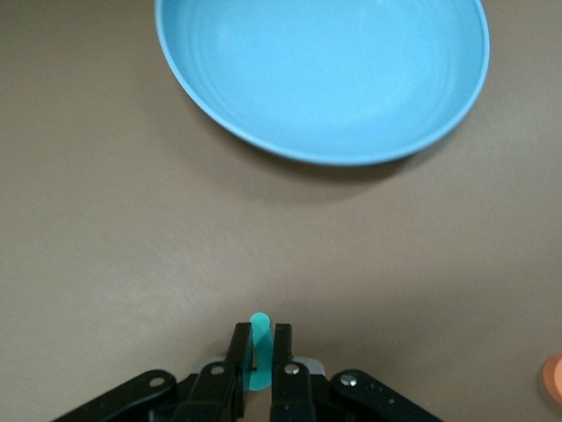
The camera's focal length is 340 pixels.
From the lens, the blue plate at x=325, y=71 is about 21.8 centimeters away.
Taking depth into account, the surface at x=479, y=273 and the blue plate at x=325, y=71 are 15.3 centimeters apart.
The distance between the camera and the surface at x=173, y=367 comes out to 16.4 centimeters.
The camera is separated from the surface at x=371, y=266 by 18.8 centimeters.
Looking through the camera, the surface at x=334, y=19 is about 23.1 centimeters away.
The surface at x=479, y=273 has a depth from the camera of 19.3 centimeters.
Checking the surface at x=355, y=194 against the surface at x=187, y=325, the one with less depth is the surface at x=187, y=325.
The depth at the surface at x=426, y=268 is 19.1 centimeters.
